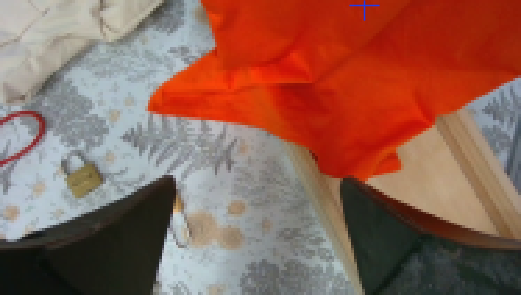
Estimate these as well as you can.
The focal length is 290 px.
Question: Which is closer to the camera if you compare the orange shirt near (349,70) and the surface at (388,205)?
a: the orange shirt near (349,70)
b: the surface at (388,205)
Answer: b: the surface at (388,205)

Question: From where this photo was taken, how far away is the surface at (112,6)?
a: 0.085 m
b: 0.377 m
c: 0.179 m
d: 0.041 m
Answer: b: 0.377 m

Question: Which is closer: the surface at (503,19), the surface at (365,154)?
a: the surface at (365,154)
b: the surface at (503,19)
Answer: b: the surface at (503,19)

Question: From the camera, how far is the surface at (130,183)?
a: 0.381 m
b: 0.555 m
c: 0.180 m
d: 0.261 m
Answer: a: 0.381 m

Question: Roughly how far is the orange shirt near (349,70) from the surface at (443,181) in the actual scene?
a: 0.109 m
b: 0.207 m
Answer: b: 0.207 m

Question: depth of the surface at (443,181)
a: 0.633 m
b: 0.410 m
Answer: b: 0.410 m

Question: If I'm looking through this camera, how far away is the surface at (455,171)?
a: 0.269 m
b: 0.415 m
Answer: b: 0.415 m

